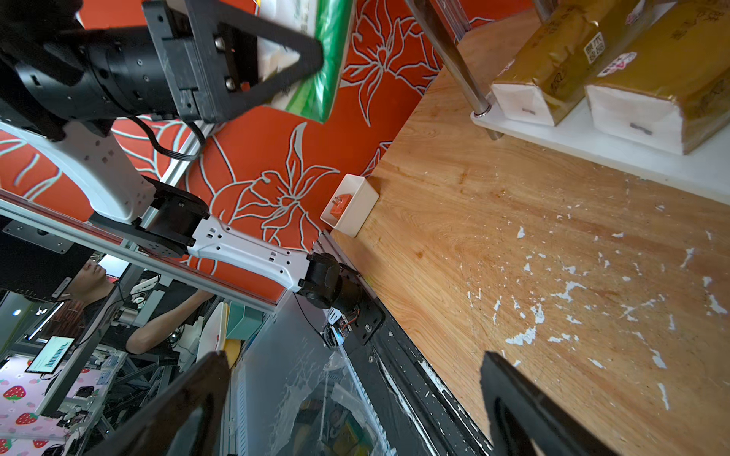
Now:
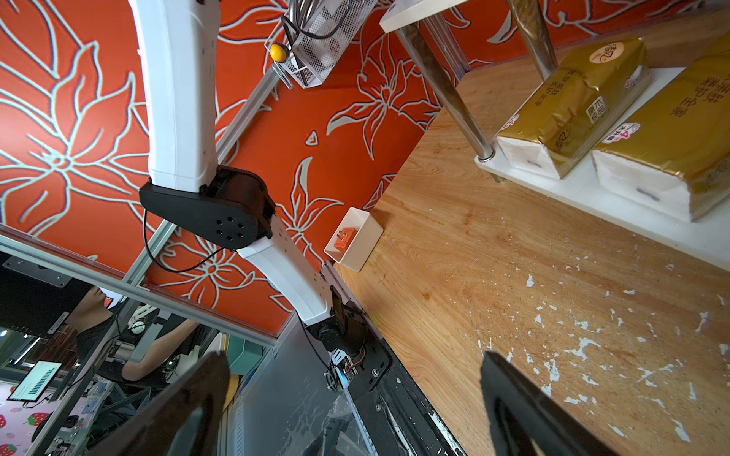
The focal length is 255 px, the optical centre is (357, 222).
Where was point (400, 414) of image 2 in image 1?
[391, 364]
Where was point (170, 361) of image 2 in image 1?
[174, 335]
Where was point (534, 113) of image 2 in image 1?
[530, 55]
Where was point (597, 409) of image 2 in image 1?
[579, 345]
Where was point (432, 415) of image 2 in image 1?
[422, 362]
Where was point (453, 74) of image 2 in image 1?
[453, 33]
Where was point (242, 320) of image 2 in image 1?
[241, 287]
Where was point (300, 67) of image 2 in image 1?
hidden
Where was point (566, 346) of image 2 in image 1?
[552, 291]
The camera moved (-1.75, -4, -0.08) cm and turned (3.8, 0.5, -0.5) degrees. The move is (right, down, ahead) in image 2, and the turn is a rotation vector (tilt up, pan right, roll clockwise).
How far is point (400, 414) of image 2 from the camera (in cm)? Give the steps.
Same point in image 1: (391, 364)
Lens distortion: small, but non-square pixels can throw off triangulation
Estimated depth ~ 41.5 cm
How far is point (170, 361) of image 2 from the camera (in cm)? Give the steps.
Same point in image 1: (174, 335)
Lens distortion: small, but non-square pixels can throw off triangulation
Estimated depth ~ 109.6 cm
